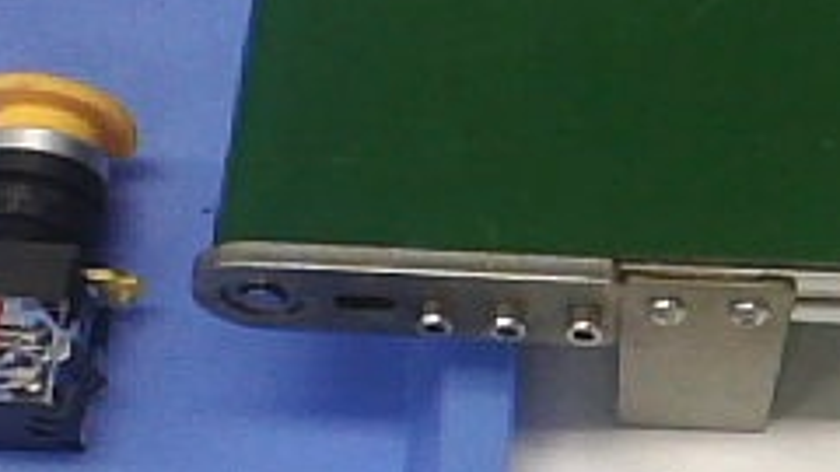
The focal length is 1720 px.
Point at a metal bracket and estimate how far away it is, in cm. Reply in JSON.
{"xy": [701, 330], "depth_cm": 33.2}
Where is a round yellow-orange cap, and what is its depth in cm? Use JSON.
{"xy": [78, 110], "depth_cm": 37.4}
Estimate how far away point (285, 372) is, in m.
0.380
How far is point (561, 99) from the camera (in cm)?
33.3
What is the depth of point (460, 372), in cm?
35.2
